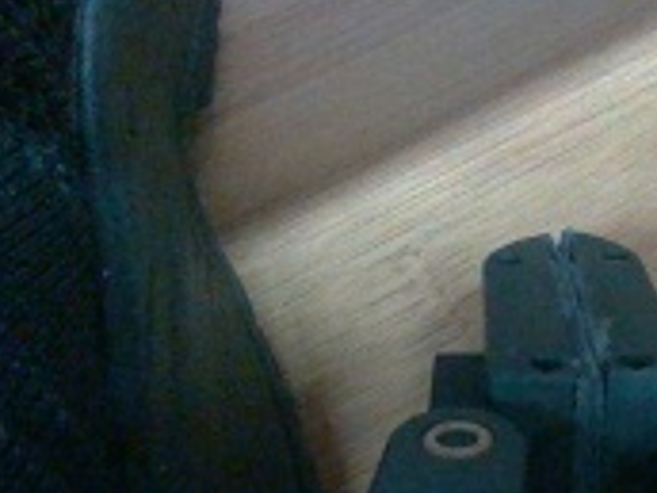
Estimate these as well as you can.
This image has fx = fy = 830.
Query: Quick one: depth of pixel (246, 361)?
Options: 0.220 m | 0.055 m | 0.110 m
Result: 0.110 m
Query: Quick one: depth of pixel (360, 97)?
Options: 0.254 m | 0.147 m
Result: 0.147 m
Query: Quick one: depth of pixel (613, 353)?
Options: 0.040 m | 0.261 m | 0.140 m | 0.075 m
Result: 0.075 m
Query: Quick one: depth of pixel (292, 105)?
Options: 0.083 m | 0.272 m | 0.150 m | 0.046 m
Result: 0.150 m
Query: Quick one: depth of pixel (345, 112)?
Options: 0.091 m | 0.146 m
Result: 0.146 m
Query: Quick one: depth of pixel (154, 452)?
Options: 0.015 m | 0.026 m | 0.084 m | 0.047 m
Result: 0.084 m
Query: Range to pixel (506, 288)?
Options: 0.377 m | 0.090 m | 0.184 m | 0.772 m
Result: 0.090 m
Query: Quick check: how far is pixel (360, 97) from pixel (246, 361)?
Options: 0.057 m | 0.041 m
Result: 0.057 m
